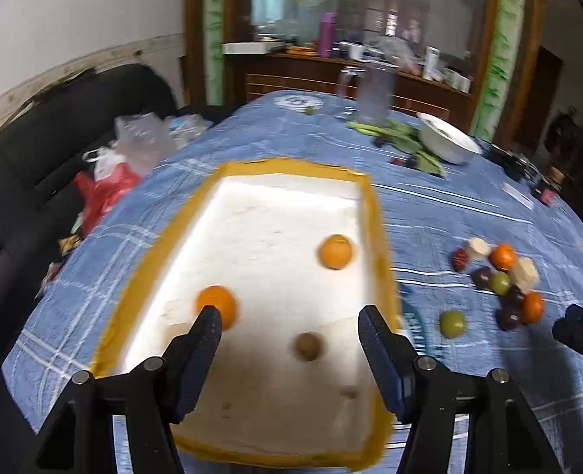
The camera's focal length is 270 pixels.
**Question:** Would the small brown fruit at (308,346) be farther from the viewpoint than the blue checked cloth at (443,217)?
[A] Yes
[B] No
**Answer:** [B] No

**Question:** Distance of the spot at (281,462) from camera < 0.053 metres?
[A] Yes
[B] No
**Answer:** [B] No

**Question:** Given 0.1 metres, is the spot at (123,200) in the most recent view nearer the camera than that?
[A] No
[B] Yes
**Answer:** [A] No

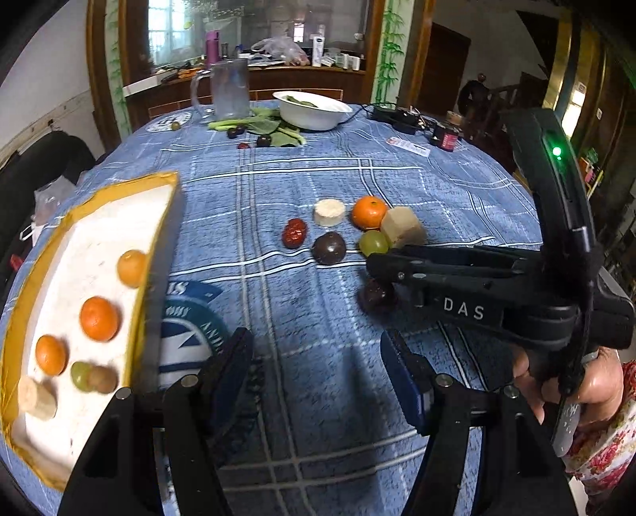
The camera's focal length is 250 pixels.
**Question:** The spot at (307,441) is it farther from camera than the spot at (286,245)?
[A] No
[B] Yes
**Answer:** [A] No

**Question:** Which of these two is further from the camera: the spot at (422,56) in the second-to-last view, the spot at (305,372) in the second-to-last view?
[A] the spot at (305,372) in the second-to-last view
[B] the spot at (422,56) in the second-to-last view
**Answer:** [B] the spot at (422,56) in the second-to-last view

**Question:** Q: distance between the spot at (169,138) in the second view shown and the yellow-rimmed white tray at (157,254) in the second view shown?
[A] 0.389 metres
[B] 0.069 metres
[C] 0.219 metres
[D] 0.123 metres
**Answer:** [A] 0.389 metres

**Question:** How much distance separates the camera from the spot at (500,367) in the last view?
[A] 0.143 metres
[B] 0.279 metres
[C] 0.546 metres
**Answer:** [A] 0.143 metres

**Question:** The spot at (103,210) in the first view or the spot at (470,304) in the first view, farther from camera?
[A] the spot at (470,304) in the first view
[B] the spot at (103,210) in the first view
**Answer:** [B] the spot at (103,210) in the first view

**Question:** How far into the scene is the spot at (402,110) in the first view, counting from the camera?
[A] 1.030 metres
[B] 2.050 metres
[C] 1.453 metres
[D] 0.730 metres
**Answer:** [A] 1.030 metres

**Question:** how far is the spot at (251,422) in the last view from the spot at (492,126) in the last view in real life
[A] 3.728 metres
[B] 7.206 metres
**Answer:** [A] 3.728 metres

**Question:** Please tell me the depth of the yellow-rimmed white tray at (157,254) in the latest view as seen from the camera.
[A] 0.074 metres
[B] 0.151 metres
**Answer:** [B] 0.151 metres

